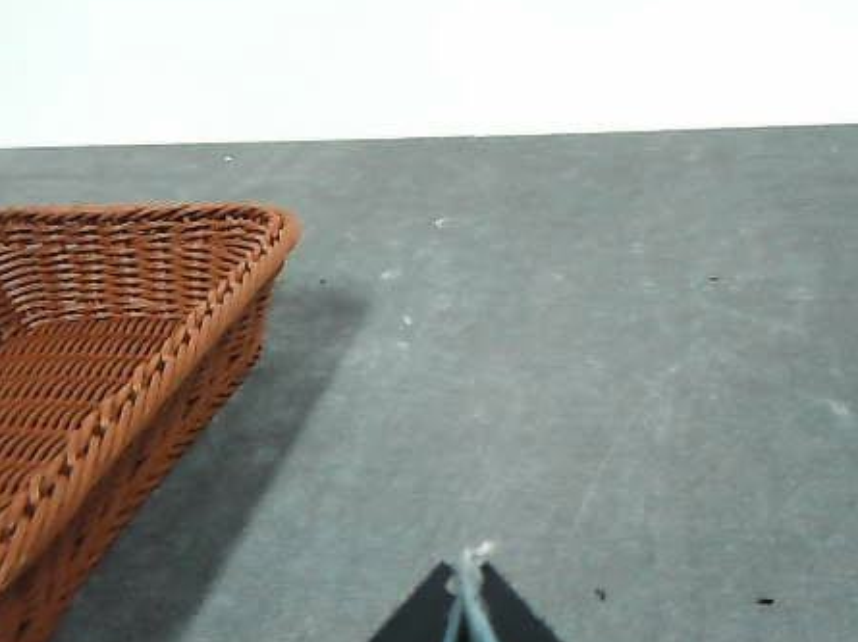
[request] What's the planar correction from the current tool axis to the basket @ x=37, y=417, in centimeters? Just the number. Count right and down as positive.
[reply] -19.5, 7.2
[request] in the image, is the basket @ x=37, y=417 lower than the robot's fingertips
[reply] no
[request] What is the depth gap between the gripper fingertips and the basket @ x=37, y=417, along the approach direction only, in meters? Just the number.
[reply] 0.249
